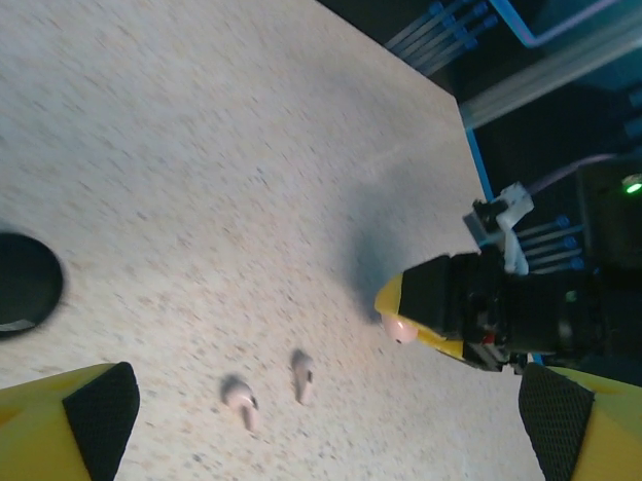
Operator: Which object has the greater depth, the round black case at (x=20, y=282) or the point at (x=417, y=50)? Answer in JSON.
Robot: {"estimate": "point at (x=417, y=50)"}
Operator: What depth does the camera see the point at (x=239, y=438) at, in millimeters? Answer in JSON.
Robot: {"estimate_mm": 244}
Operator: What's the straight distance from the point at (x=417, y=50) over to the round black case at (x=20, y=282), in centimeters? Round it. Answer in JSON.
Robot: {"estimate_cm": 60}
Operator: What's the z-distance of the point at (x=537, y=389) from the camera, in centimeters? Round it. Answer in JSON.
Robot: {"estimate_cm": 9}
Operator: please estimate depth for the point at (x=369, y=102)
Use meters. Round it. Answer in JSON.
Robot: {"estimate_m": 0.50}
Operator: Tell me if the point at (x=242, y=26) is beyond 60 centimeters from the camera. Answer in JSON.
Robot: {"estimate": false}
